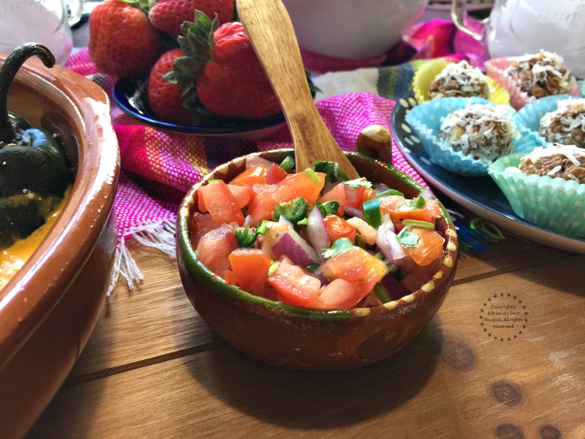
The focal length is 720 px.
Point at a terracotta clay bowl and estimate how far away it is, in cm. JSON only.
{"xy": [312, 325], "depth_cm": 24.6}
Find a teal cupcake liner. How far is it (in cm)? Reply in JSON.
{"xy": [442, 150], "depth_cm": 36.1}
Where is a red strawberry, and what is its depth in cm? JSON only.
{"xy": [223, 71], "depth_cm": 35.5}
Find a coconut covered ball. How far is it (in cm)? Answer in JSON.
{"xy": [481, 131], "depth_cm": 36.3}
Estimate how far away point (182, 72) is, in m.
0.364
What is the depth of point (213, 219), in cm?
28.2
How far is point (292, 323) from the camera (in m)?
0.246
